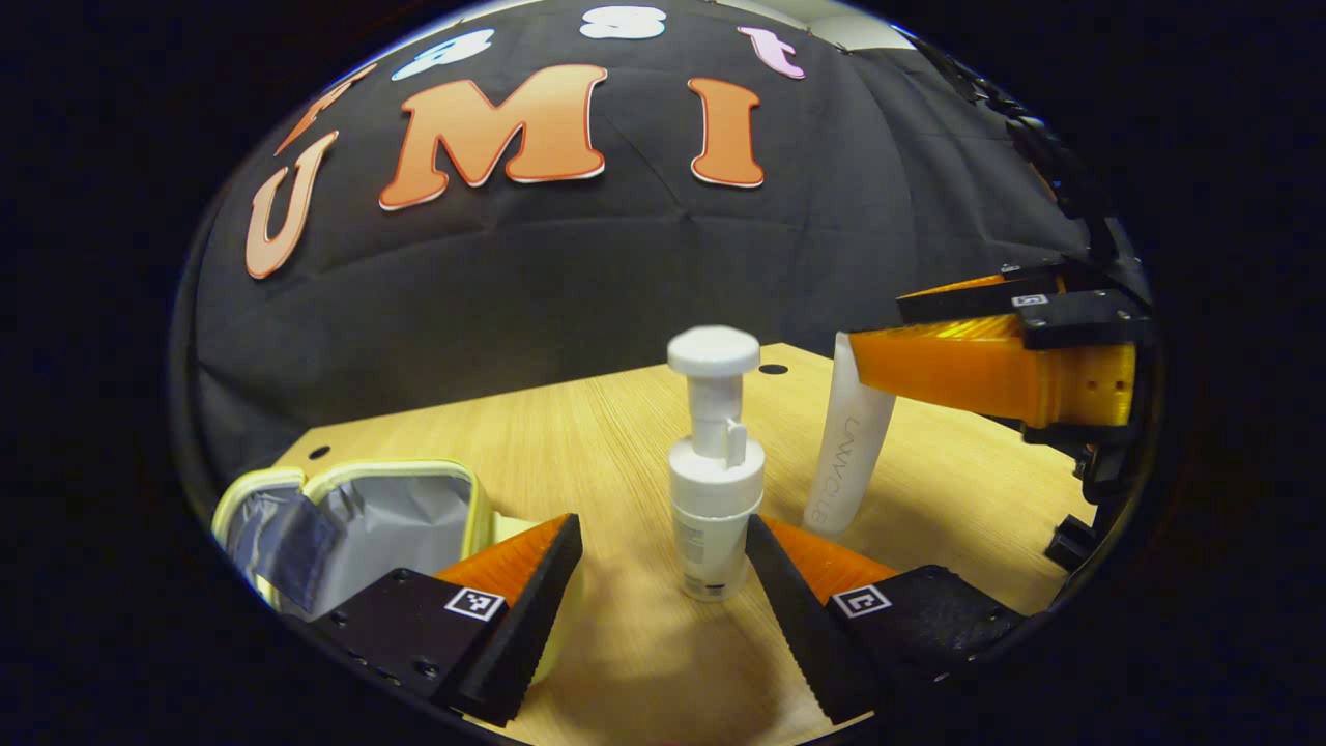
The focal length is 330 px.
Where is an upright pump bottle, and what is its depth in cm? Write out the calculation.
Pixel: (713, 466)
Opposite edges: (669, 463), (764, 462)
Size in the image = √((764 − 669)² + (463 − 462)²) = 95 px
Actual size ≈ 3.9 cm
Depth = focal length × actual size / size in the image = 330 × 3.9 / 95 = 13.5 cm
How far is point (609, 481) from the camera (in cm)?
34.2
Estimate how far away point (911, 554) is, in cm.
18.2
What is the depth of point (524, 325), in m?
0.543
